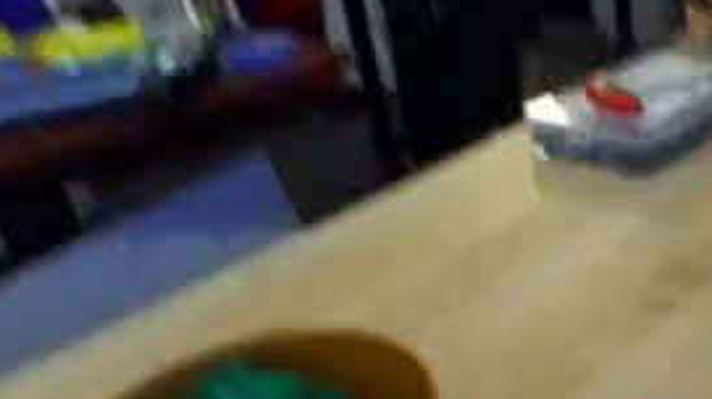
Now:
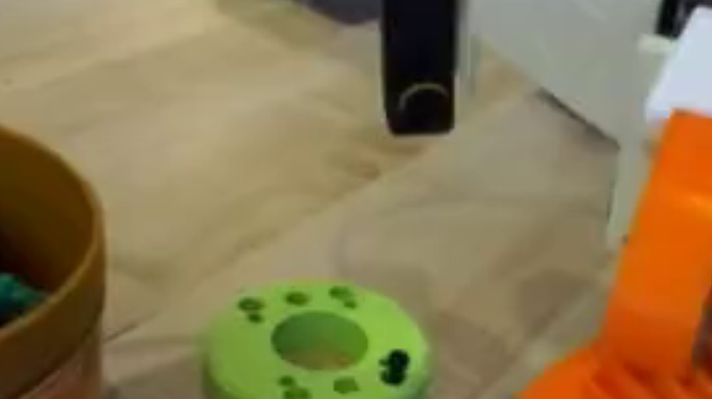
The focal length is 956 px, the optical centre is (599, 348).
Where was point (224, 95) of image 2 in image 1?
[543, 262]
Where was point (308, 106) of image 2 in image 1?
[611, 257]
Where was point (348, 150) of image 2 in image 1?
[649, 290]
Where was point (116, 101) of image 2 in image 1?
[461, 284]
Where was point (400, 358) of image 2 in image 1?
out of view
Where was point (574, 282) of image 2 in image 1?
out of view
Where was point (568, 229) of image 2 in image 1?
out of view
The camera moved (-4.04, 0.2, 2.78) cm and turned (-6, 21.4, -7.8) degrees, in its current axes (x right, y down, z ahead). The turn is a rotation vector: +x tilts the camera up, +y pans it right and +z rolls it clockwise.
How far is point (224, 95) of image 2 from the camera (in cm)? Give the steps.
Match in image 1: (543, 262)
Lens distortion: small
Corrected for the turn = (543, 262) rotated by (6, -21.4, 7.8) degrees = (177, 111)
Disparity in x = 177 - 224 = -47 px
Pixels from centre = 177 - 599 = -422 px
Depth = (focal length × move right - pixels from centre × move ahead) / disparity = (956 × (-4.04) - (-422) × 2.78) / (-47) = (-3862.24 - (-1173.16)) / (-47) = -2689.08 / (-47) = 57.2 cm
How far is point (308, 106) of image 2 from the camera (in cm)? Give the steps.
Match in image 1: (611, 257)
Lens distortion: small
Corrected for the turn = (611, 257) rotated by (6, -21.4, 7.8) degrees = (257, 121)
Disparity in x = 257 - 308 = -51 px
Pixels from centre = 257 - 599 = -342 px
Depth = (focal length × move right - pixels from centre × move ahead) / disparity = (956 × (-4.04) - (-342) × 2.78) / (-51) = (-3862.24 - (-950.76)) / (-51) = -2911.48 / (-51) = 57.1 cm
